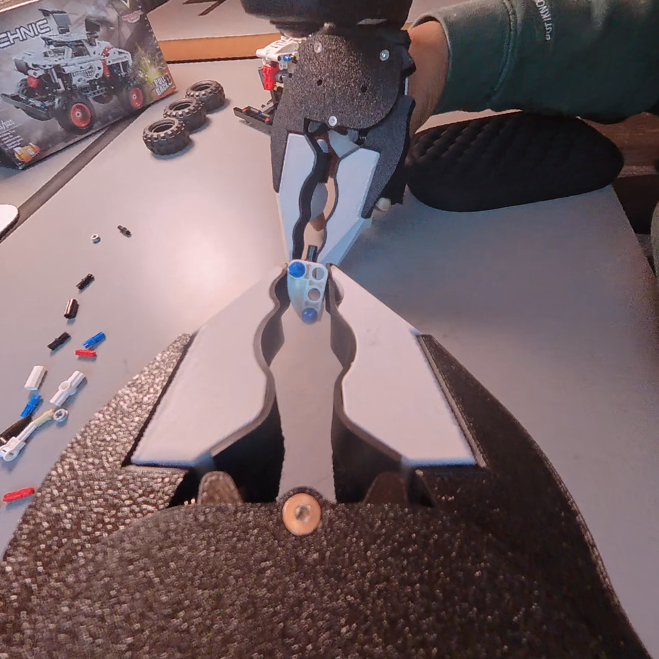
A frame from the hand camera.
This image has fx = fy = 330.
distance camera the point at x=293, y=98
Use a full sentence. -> The distance from the camera to the point at x=293, y=98 is 20.6 cm.
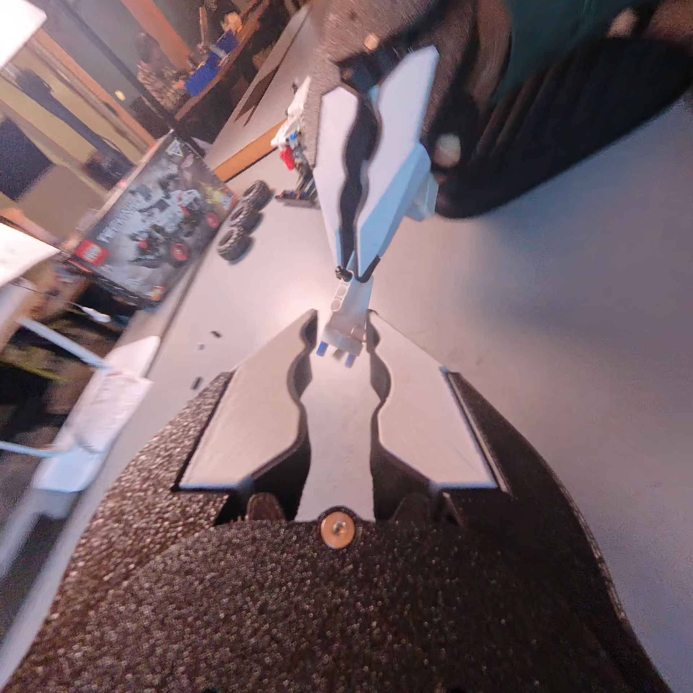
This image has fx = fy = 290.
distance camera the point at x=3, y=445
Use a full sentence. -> The distance from the camera to the point at x=3, y=445 is 35.5 cm.
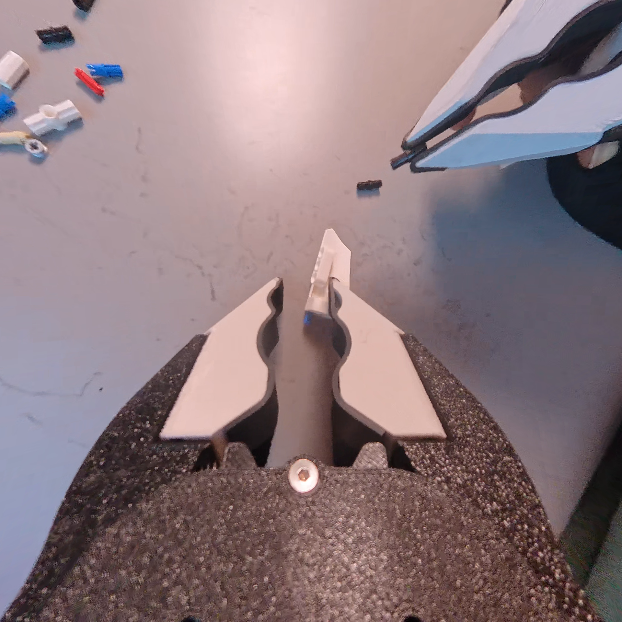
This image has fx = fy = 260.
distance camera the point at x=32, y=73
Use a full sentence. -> The distance from the camera to the point at x=32, y=73 is 14.0 cm.
